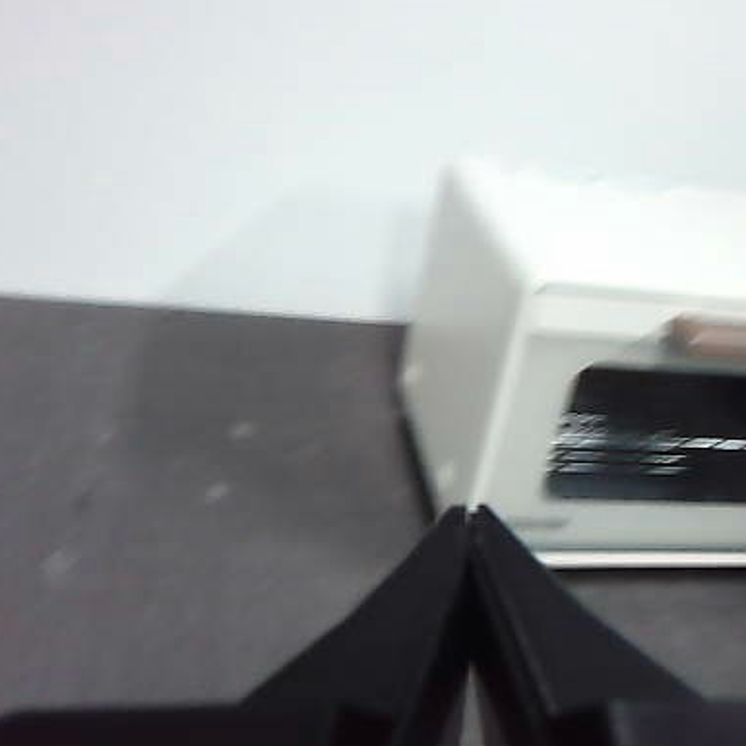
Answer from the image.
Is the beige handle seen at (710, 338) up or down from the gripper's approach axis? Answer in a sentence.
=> Go down.
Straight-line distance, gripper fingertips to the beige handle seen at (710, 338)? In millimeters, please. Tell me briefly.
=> Something like 329 mm.
